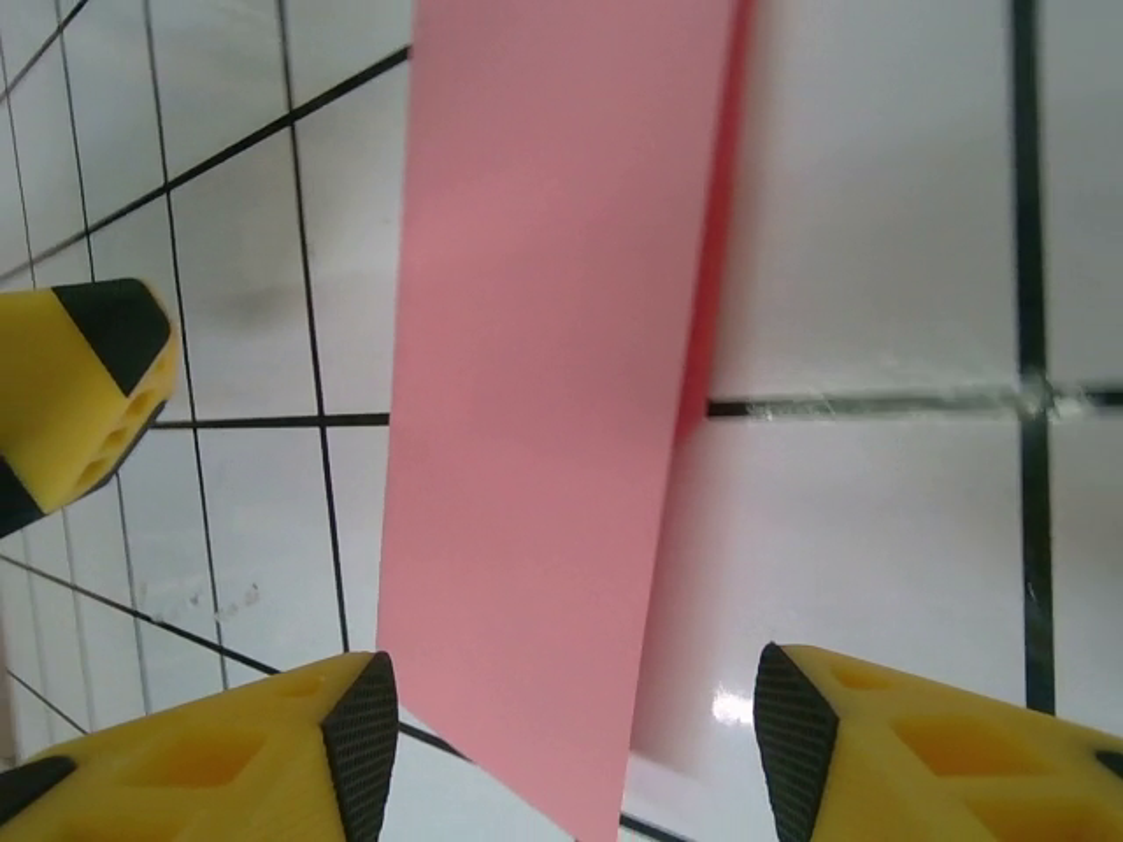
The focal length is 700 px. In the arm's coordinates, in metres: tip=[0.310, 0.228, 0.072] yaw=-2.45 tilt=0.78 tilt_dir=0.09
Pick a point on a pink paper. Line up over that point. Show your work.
Pink paper: pixel (564, 118)
Where the gripper would land: (763, 583)
Error right in the picture: about -0.044 m
Error up in the picture: about 0.101 m
Picture right, in the arm's axes = (cos(yaw), sin(yaw)) = (cos(-2.45), sin(-2.45)) = (-0.770, -0.638)
Picture up, in the arm's axes = (-sin(yaw), cos(yaw)) = (0.638, -0.770)
Move = error right * picture right + error up * picture up = -0.044 * (-0.770, -0.638) + 0.101 * (0.638, -0.770) = (0.098, -0.050) m
New position = tip + move = (0.310, 0.228) + (0.098, -0.050) = (0.408, 0.178) m
Length of the move = sqrt(0.098^2 + (-0.050)^2) = 0.110 m
Already lined up (within 0.02 m)? 0.110 >= 0.02, so no
